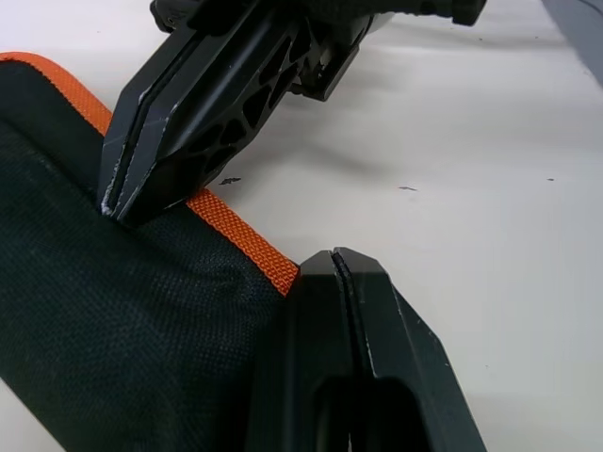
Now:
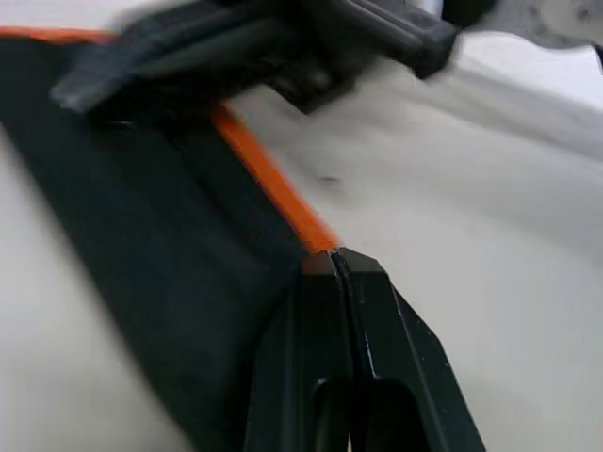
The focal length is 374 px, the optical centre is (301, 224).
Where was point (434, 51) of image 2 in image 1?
moved
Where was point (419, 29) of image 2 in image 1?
out of view
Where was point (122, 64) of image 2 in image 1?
moved
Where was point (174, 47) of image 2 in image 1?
moved
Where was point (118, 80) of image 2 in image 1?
moved
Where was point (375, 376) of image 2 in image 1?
on the gripper
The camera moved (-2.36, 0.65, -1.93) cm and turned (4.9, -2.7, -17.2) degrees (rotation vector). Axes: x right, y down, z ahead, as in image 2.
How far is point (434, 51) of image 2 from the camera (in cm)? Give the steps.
In image 1: it moved, so can't triangulate
Depth by eye ≈ 9.6 cm
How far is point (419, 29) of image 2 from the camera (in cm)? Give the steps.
In image 1: out of view, so can't triangulate
Depth by eye ≈ 9.6 cm
